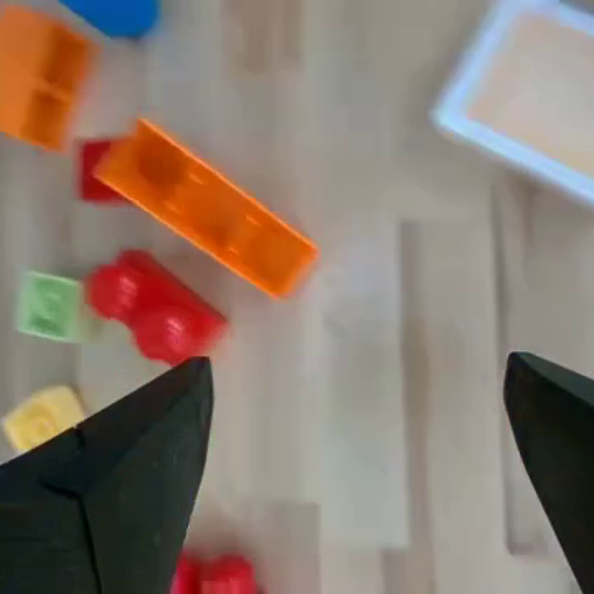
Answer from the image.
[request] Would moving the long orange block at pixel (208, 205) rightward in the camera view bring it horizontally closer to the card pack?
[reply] Yes.
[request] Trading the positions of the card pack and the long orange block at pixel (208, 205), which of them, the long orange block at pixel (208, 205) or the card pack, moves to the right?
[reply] The long orange block.
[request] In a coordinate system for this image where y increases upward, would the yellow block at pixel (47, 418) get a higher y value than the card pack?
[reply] No.
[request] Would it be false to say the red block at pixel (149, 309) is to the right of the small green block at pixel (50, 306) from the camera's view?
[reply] No.
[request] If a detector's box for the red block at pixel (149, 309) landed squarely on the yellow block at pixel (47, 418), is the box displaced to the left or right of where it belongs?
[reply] Left.
